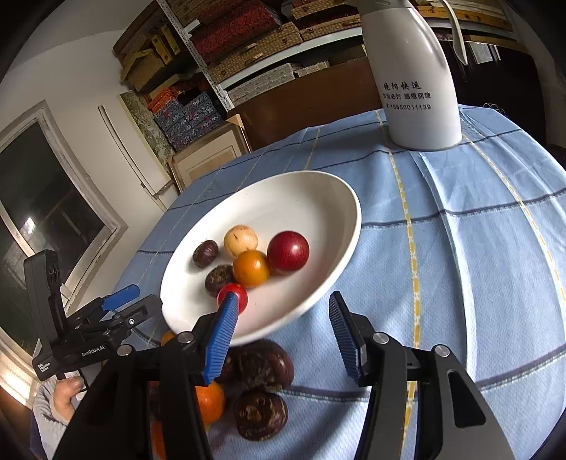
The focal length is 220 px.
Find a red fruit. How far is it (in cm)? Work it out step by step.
Location: (287, 249)
Edge pixels: (267, 251), (309, 251)
Size in the image = 309 - 267 = 42 px
Actual size ≈ 3.8 cm
Depth = focal length · actual size / size in the image = 220 · 3.8 / 42 = 19.9 cm
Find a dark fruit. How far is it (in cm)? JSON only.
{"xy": [260, 412], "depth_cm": 11.3}
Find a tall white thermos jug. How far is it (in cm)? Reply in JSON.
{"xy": [425, 126], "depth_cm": 24.1}
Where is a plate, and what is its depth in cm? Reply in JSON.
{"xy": [317, 205], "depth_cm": 26.7}
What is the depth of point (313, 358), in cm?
14.9
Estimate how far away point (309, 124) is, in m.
1.026
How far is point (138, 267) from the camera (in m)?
0.420
